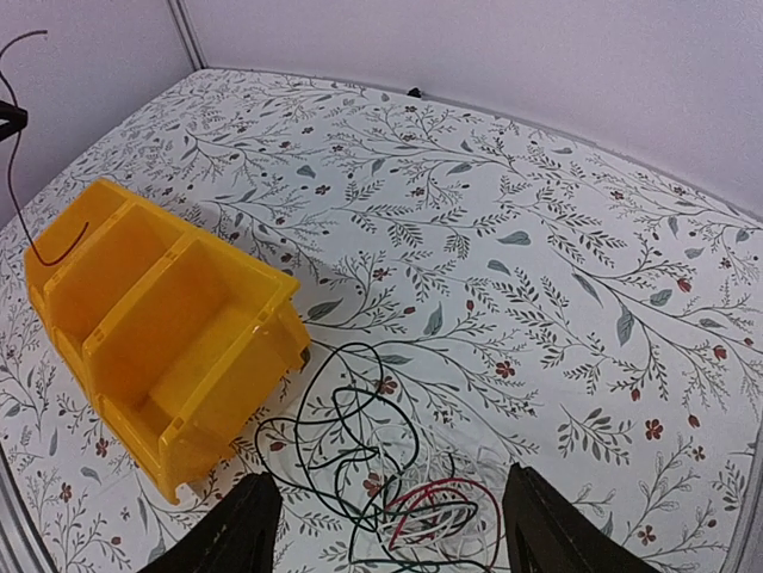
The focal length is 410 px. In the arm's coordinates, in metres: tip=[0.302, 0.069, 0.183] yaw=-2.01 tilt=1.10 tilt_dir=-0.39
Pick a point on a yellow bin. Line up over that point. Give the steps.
Yellow bin: at (175, 328)
Where the gripper would land: (416, 527)
Error right in the picture ~ -0.195 m
Error up in the picture ~ 0.148 m
Picture right, in the arm's axes = (cos(yaw), sin(yaw)) = (cos(-2.01), sin(-2.01)) = (-0.425, -0.905)
Picture up, in the arm's axes = (-sin(yaw), cos(yaw)) = (0.905, -0.425)
Move = error right * picture right + error up * picture up = -0.195 * (-0.425, -0.905) + 0.148 * (0.905, -0.425) = (0.217, 0.114) m
Goal = tip + move = (0.302, 0.069) + (0.217, 0.114) = (0.519, 0.183) m
Length of the move = sqrt(0.217**2 + 0.114**2) = 0.245 m
Lined up before the move (within 0.02 m)? 0.245 >= 0.02, so no
